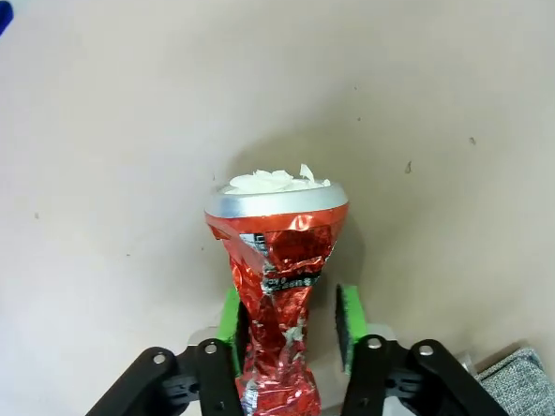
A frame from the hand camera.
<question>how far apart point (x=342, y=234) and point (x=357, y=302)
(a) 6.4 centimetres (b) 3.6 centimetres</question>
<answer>(b)</answer>
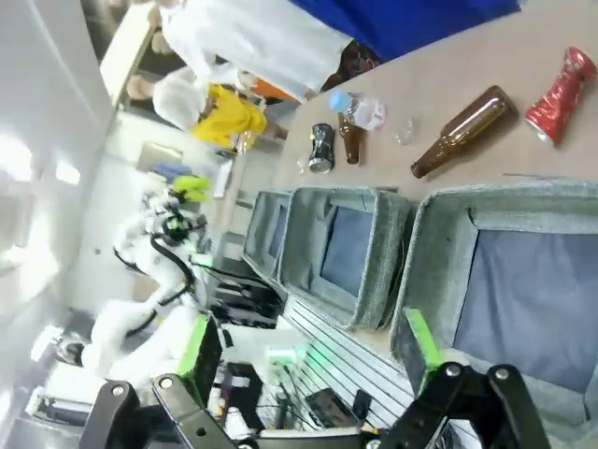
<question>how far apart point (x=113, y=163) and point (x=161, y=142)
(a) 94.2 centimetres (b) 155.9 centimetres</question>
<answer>(a)</answer>
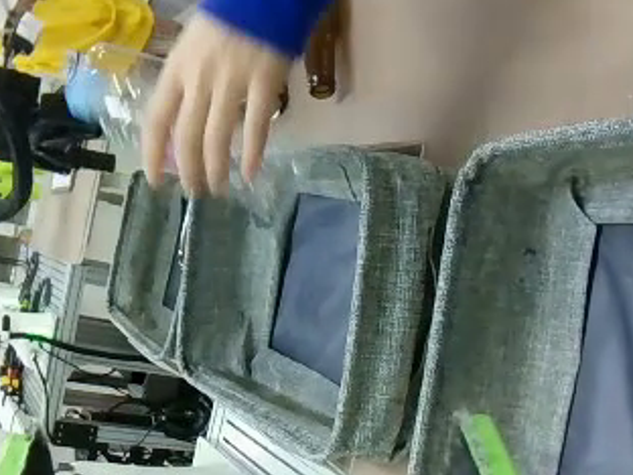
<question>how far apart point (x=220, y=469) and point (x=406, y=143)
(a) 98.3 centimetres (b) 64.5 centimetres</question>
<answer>(b)</answer>
